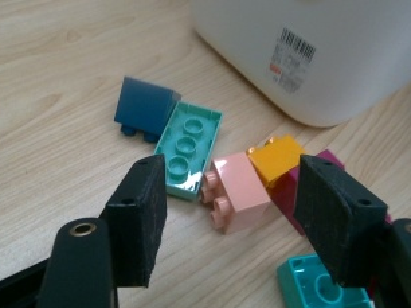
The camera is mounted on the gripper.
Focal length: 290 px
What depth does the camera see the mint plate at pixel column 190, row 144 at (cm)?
18.5 cm.

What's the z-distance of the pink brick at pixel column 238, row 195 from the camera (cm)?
14.2 cm.

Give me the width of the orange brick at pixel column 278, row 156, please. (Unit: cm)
2.0 cm.

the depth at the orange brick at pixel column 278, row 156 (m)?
0.158 m.

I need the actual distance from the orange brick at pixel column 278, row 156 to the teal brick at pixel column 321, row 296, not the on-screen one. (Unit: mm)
70 mm.

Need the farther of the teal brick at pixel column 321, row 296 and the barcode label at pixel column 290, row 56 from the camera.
The barcode label.

